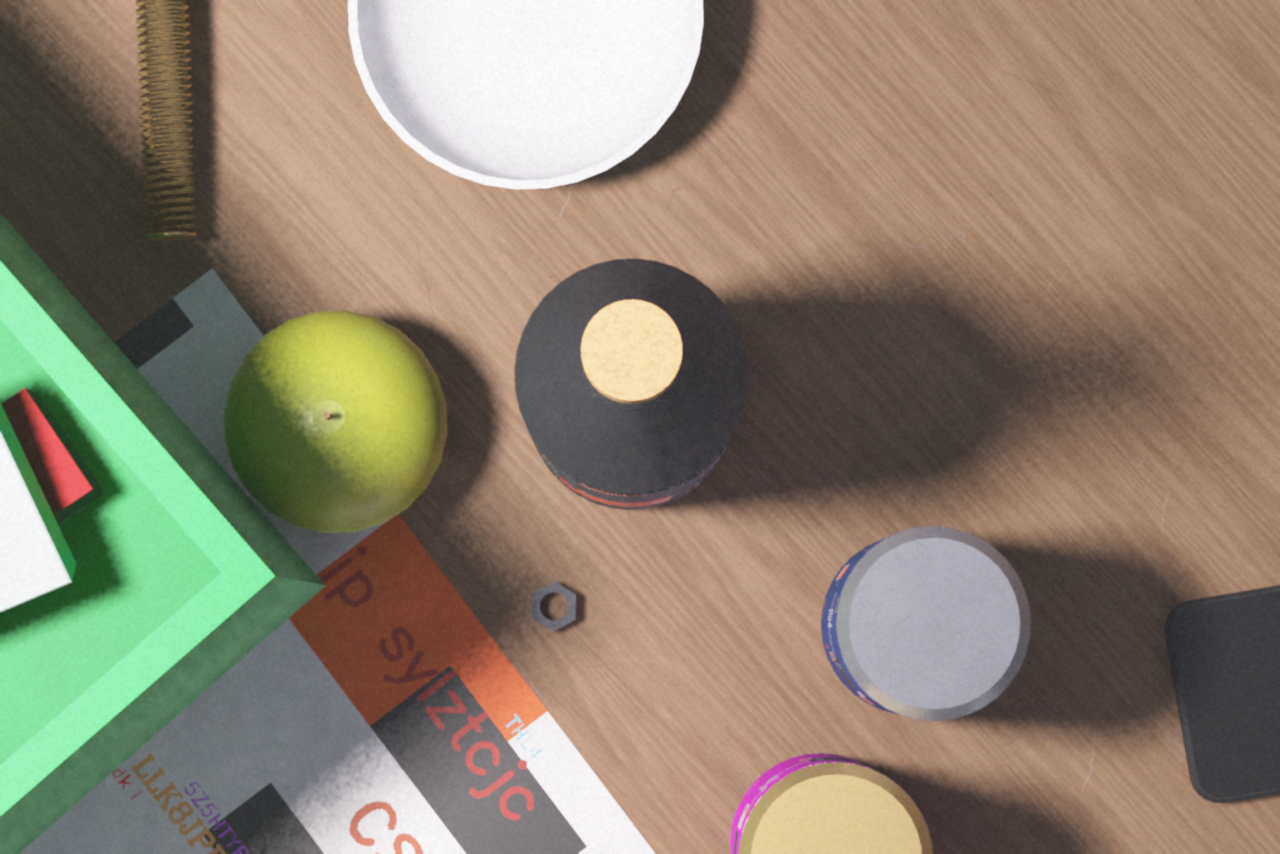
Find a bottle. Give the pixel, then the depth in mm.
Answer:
(631, 382), 1228 mm

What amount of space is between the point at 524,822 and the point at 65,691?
17.5 cm

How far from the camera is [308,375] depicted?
4.782 ft

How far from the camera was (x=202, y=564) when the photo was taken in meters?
1.52

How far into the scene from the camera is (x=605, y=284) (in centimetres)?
132.4

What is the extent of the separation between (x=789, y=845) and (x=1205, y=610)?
0.688 feet

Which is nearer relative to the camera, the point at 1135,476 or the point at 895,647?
the point at 895,647

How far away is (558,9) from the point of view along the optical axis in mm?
1533

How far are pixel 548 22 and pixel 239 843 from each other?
323 millimetres

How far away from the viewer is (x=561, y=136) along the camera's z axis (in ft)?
5.00

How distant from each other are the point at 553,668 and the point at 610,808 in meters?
0.06

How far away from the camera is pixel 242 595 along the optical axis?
4.283 feet

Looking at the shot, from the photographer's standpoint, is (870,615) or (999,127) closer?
(870,615)

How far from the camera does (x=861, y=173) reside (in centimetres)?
153.4

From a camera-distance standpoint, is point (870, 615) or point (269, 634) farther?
point (269, 634)

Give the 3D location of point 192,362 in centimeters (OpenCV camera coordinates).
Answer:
(-16.5, -2.4, 153.0)

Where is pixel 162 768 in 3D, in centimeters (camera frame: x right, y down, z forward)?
(-17.5, 12.5, 152.2)

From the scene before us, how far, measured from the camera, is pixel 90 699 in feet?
4.28

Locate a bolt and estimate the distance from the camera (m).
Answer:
(166, 119), 1.501 m
